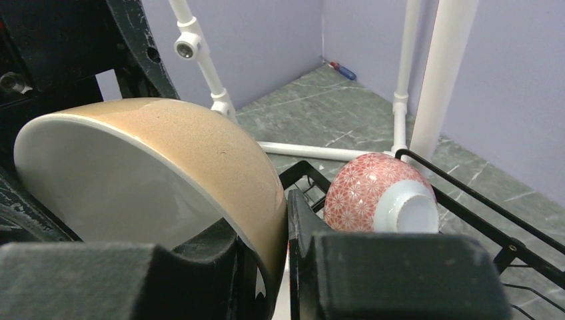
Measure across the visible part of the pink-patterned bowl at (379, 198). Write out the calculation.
Physical span: about 9.1 cm
Edge pixels: (328, 191), (433, 193)
Span in pixels = sqrt((433 - 328)^2 + (193 - 191)^2) = 105 px
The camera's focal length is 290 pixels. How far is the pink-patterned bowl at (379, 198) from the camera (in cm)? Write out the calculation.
Distance = focal length * physical span / span in pixels = 290 * 9.1 / 105 = 25.1 cm
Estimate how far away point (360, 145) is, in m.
0.676
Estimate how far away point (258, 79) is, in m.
0.839
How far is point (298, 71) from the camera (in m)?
0.907
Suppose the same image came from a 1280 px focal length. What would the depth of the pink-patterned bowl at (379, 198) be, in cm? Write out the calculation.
Distance = focal length * physical span / span in pixels = 1280 * 9.1 / 105 = 110.9 cm
